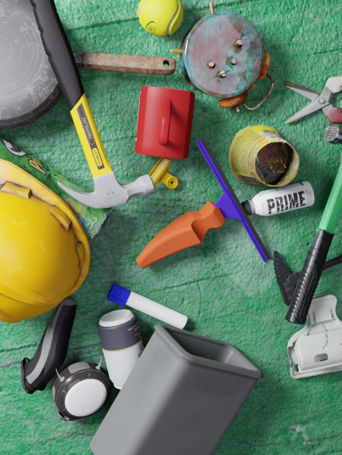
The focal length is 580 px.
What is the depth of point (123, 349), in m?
0.894
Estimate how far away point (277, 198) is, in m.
0.911
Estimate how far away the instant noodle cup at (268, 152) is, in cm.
88.0
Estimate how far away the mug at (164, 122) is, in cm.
84.2
